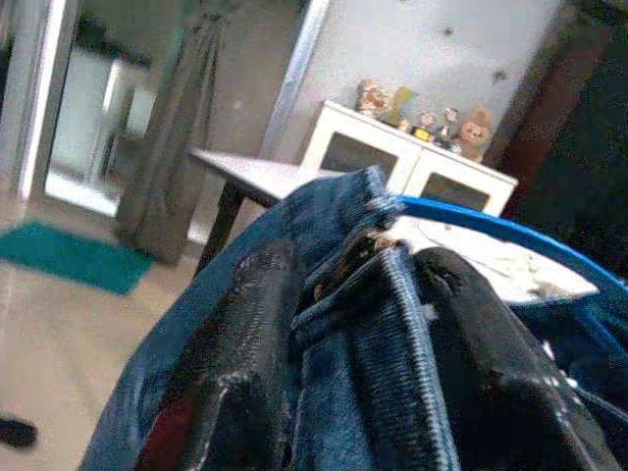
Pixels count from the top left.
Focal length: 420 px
Input: Kindly provide the distance between the denim @ (365, 351) and pixel (425, 433). A rough figure will do. Write numbers in words.
Output: Two centimetres.
Input: Is pixel (265, 354) further back in the scene than pixel (332, 301)? Write 1 for yes and 0 for no.
Output: 0
Input: In three-dimensional space, how far apart are pixel (302, 453) and pixel (374, 439)? A rough figure will do. Write numbers in words.
Output: Two centimetres.
Input: Estimate the distance between the camera and the denim @ (365, 351). A rough figure will do. Write numbers in words.
Output: Eight centimetres.
